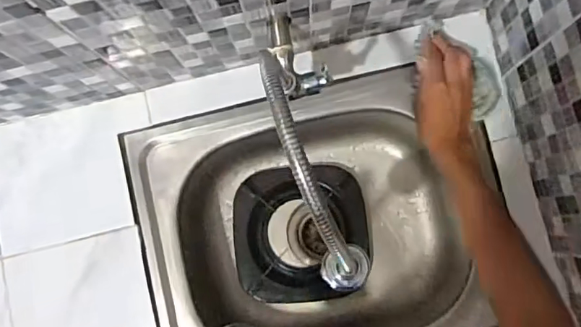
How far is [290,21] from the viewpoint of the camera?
0.585 meters

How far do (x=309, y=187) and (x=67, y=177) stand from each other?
47.8 centimetres

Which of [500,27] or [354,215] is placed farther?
[354,215]

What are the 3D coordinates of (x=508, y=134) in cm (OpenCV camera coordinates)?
(30.2, -4.1, 68.8)

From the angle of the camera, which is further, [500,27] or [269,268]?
[269,268]

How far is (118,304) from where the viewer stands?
2.210ft

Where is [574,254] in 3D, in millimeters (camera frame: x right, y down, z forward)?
(346, 111, 606)

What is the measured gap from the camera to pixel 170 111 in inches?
28.09

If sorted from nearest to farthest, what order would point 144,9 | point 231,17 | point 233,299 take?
point 144,9 → point 231,17 → point 233,299

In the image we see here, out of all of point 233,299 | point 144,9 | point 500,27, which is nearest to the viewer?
point 144,9

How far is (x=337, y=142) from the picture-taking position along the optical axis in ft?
2.728

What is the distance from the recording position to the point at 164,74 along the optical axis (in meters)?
0.672

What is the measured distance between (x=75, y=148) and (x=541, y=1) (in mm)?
626

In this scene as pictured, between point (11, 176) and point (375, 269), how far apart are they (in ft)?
1.853

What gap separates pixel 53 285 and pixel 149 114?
0.268 meters

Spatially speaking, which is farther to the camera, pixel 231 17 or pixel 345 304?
pixel 345 304

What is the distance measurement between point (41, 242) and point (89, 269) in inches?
3.17

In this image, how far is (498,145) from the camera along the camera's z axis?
70.4 cm

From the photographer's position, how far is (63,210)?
27.58 inches

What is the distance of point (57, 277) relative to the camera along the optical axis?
0.681m

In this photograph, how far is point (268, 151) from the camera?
0.824m

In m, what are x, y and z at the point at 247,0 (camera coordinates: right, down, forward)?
(-0.045, -0.169, 0.515)

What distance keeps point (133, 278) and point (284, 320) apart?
250mm
